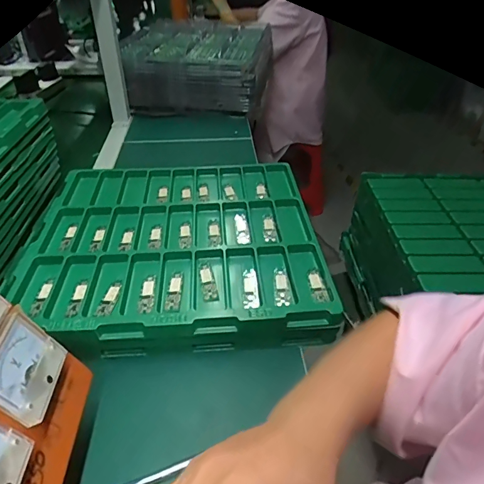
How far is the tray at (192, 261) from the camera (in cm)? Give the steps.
Edges: (0, 291), (329, 269)
Physical size ≈ 49.1 cm
Size in pixels = sqrt((329 - 0)^2 + (291 - 269)^2) = 330 px
Focal length ≈ 400 px
Distance from the camera = focal length * physical size / size in pixels = 400 * 49.1 / 330 = 59.5 cm
